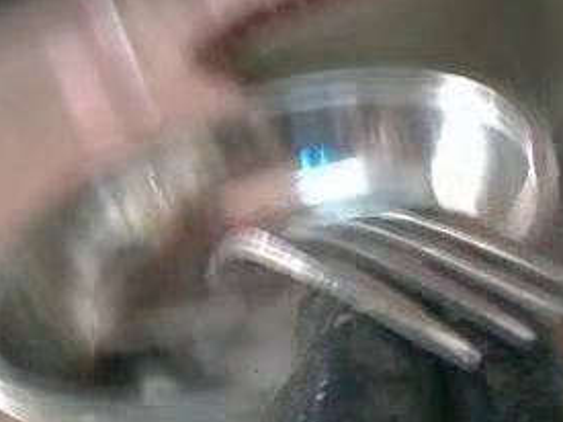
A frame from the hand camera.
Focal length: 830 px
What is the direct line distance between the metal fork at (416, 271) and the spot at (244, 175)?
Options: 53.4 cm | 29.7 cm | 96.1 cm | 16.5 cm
16.5 cm
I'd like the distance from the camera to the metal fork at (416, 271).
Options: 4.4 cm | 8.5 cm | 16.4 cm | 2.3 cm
8.5 cm
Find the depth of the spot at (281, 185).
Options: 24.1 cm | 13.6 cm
24.1 cm
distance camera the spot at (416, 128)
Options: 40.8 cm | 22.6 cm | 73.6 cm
22.6 cm
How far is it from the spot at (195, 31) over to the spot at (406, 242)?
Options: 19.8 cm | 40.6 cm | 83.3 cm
40.6 cm
